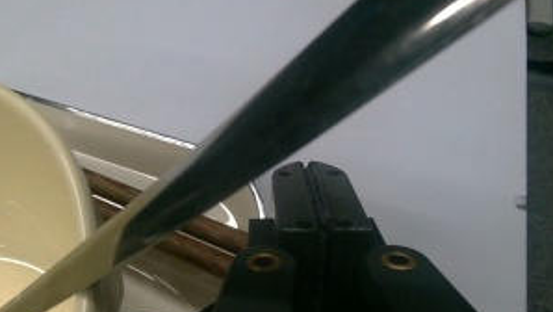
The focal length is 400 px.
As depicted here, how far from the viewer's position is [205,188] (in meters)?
0.04

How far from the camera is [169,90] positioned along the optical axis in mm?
178

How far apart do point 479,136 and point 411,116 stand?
0.03 meters

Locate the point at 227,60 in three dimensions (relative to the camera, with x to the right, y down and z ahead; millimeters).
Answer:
(-23, -44, 188)

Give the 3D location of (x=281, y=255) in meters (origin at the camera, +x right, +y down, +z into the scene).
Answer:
(0.001, 0.018, 0.071)

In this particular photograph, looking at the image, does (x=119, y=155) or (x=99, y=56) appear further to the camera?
(x=99, y=56)

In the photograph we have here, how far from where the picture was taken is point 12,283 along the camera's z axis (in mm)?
110

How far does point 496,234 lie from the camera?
0.449 ft

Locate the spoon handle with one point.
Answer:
(323, 88)

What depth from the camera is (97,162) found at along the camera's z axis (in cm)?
15.6

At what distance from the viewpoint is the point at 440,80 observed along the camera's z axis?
0.581 feet

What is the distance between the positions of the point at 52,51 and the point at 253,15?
0.10 metres

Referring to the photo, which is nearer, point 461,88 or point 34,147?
point 34,147

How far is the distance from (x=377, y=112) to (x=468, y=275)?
7.2 centimetres

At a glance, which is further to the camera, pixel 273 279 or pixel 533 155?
pixel 533 155

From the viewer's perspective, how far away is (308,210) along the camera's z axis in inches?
3.28

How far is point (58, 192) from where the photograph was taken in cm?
7.9
